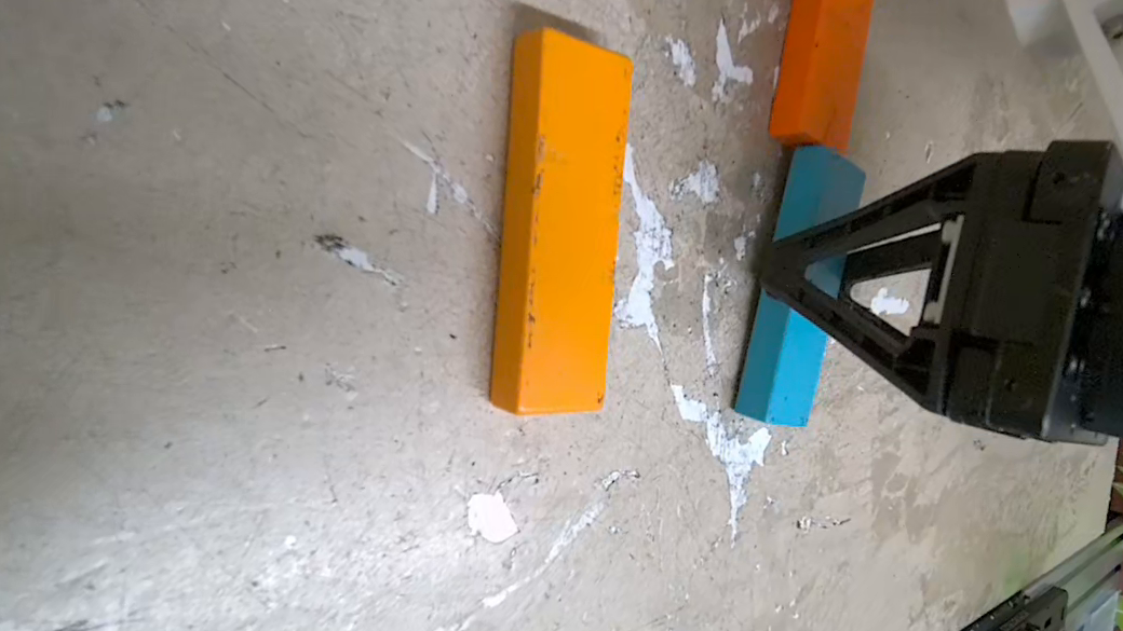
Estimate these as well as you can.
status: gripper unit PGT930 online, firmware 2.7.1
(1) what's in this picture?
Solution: A black gripper reaching over colored blocks on a scratched grey surface.
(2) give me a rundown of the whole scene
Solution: Some painted blocks are lying on a worn grey surface with scuffs and patches of pale, chipped coating. A black gripper comes in from the right, with its tip over one of the blocks. There's some clutter along the right edge, including what looks like a metal rail at the bottom right.
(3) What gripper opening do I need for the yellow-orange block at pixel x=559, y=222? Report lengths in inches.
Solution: 1.2 in
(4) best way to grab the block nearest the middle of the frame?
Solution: Across its narrow width, near the middle
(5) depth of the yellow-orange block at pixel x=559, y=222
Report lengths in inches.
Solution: 7.1 in
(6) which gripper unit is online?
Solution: PGT930
